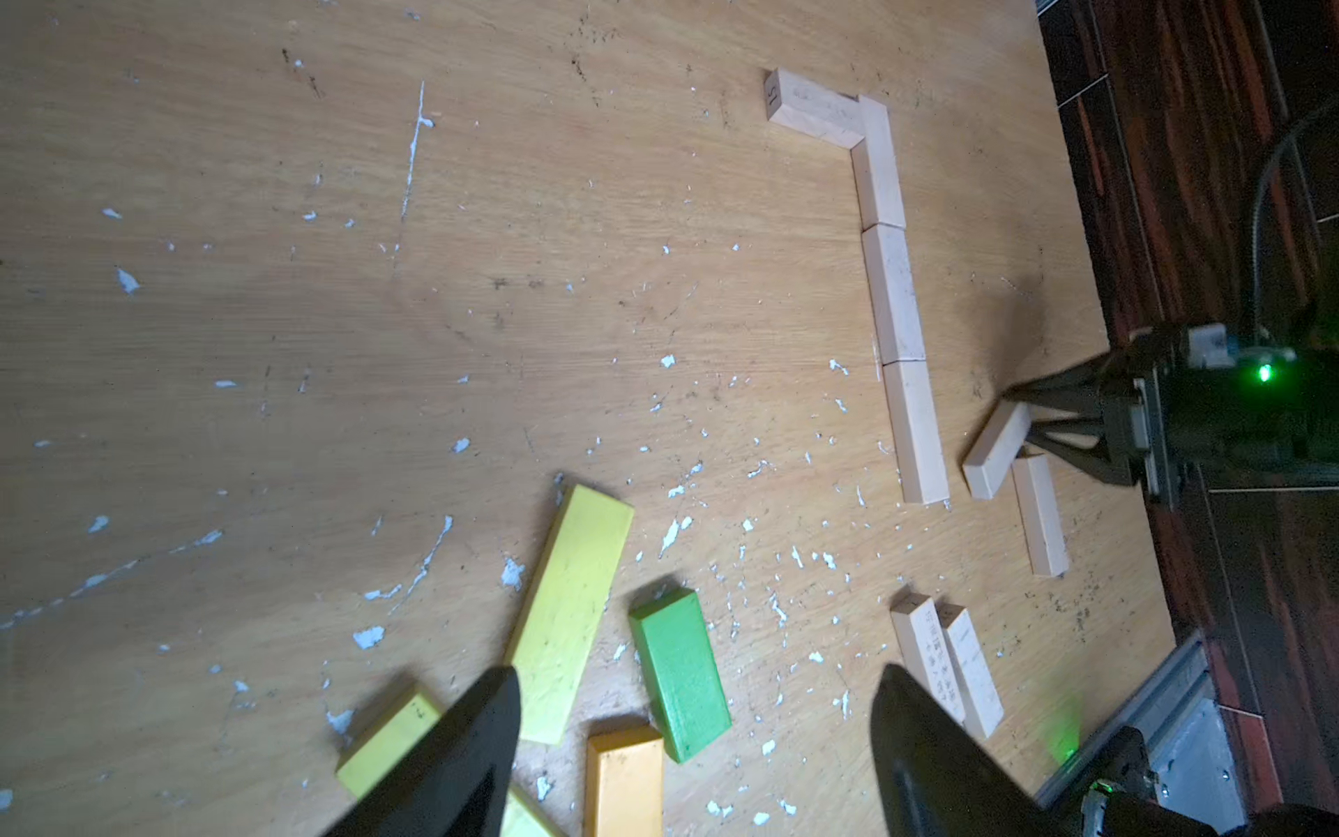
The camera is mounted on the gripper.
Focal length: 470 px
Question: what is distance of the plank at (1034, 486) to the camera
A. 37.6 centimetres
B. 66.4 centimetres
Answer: A

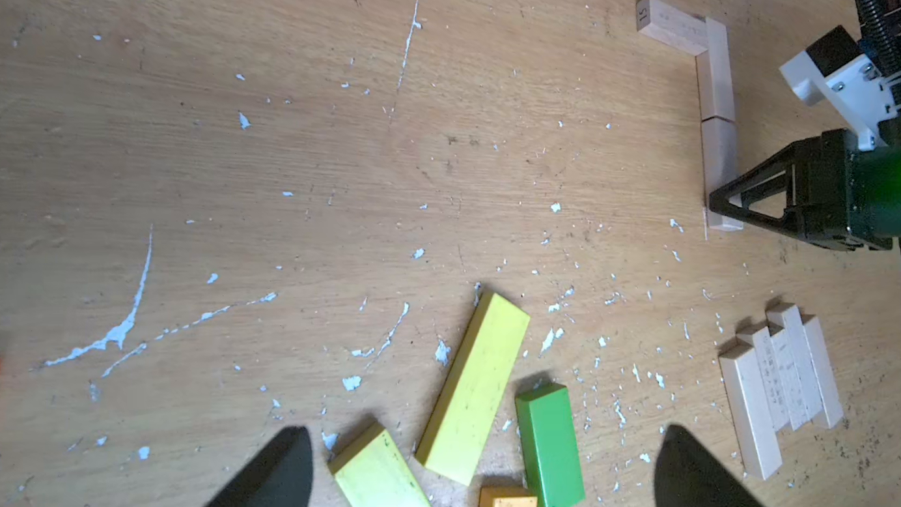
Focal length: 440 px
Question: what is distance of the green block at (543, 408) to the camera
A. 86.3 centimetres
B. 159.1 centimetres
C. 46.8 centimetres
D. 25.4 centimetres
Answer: D

